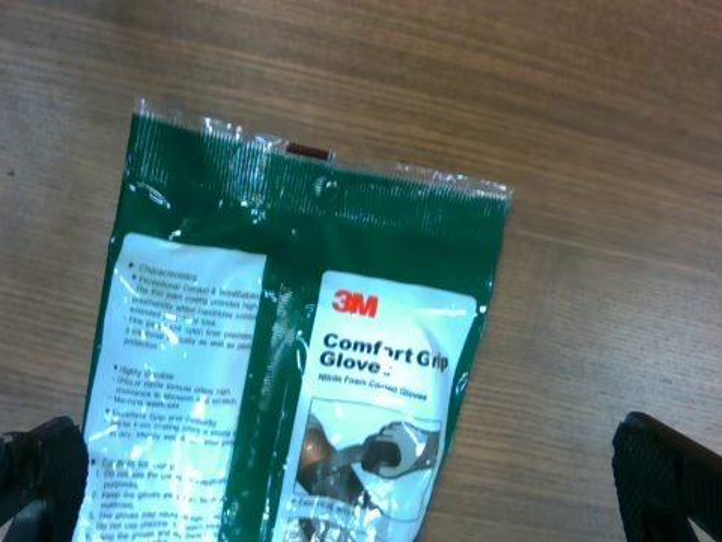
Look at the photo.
- range to point (27, 465): 7 centimetres.
- point (412, 336) depth from viewpoint: 18 centimetres.
- point (626, 97) camera depth: 20 centimetres.
